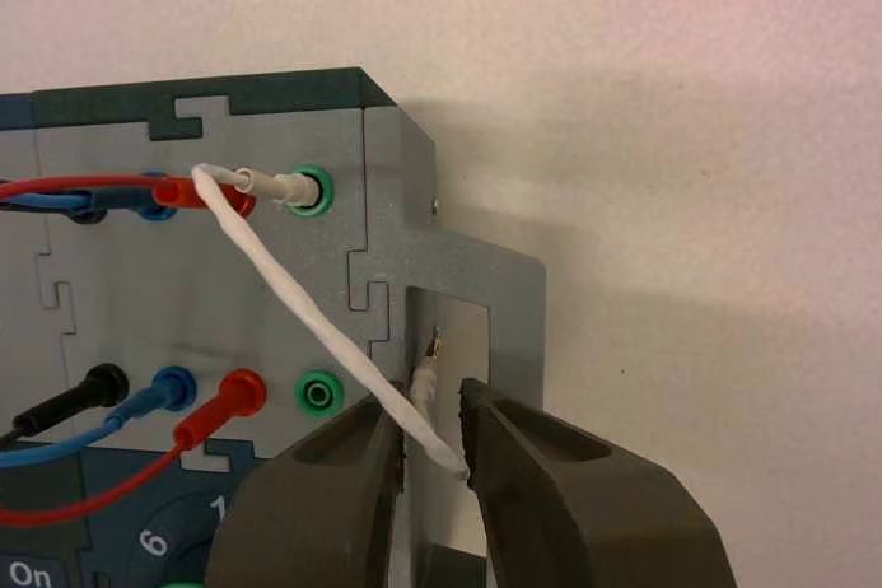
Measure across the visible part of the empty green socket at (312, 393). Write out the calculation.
Real span ≈ 1.4 cm
Edges: (294, 393), (344, 393)
Span in the image = 344 − 294 = 50 px
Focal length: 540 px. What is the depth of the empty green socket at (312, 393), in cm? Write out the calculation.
Distance = focal length × real span ÷ span in the image = 540 × 1.4 ÷ 50 = 15.1 cm
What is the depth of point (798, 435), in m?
0.214
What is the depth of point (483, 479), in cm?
11.9
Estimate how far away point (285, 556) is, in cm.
6.9
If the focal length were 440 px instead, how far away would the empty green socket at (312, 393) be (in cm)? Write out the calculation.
Distance = focal length × real span ÷ span in the image = 440 × 1.4 ÷ 50 = 12.3 cm
